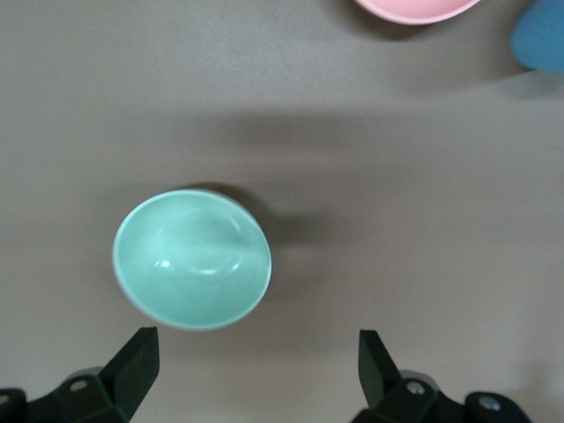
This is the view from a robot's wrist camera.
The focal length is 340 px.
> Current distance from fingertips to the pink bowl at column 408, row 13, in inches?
About 9.6in straight-line.
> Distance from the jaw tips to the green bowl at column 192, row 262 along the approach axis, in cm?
17.9cm.
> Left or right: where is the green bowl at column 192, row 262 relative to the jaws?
left
